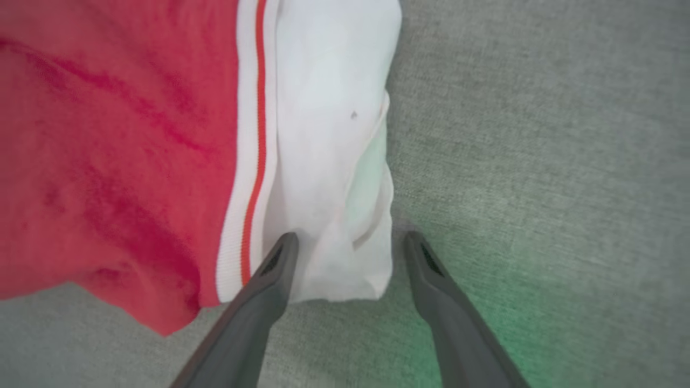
**Question:** Find the depth of the white sleeve at (323, 134).
**Answer:** 4 inches or so.

**Question:** Find the real distance, not the image one, between pixel (135, 130) and pixel (402, 171).
**Answer:** Around 5 inches.

**Question:** In three-dimensional space, how far apart are the white sleeve at (323, 134) and pixel (130, 143)?
**Answer:** Straight line: 4 inches.

